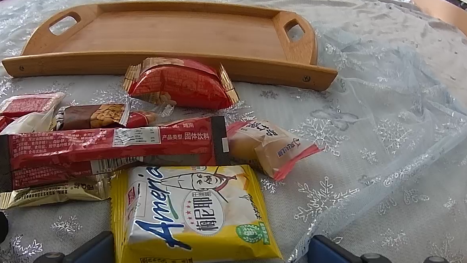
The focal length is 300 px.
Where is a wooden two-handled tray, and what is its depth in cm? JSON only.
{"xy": [110, 37], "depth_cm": 35.9}
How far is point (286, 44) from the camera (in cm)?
34.7
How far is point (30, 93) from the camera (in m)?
0.26
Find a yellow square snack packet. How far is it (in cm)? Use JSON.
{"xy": [172, 215], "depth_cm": 14.0}
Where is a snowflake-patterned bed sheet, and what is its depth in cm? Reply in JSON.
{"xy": [407, 181], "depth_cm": 16.8}
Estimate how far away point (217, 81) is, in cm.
23.5
